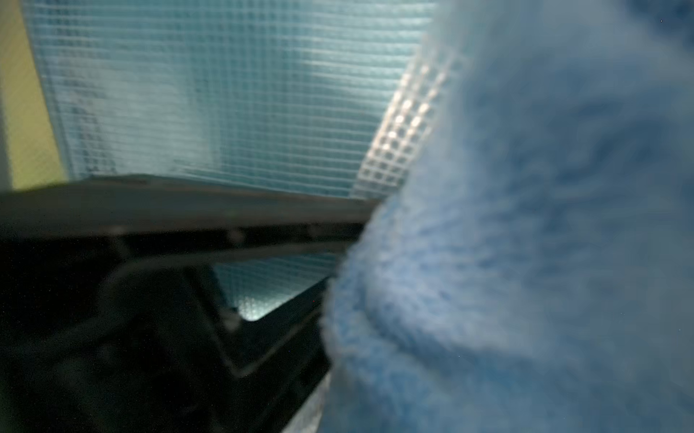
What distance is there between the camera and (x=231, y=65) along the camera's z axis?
7.5 centimetres

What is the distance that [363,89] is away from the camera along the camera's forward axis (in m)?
0.069

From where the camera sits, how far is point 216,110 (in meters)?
0.081

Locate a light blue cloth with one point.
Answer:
(525, 224)

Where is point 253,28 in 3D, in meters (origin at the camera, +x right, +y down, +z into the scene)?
(-0.027, -0.051, 0.069)

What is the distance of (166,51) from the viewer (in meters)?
0.080

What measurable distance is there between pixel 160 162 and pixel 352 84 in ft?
0.259

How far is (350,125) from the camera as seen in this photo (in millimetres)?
72

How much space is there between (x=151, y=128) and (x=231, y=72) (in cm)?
4.0

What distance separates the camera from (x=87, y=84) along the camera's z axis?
89mm

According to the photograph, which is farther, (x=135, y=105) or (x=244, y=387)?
(x=135, y=105)

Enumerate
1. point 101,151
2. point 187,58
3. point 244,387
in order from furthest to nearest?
point 101,151 → point 187,58 → point 244,387

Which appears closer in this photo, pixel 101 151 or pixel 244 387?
pixel 244 387

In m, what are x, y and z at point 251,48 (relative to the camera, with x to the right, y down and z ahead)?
(-0.028, -0.047, 0.071)

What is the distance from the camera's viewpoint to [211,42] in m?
0.076

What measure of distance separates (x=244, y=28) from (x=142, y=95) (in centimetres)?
4.7

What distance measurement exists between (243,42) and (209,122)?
0.026 metres

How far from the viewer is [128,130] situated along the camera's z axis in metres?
0.093
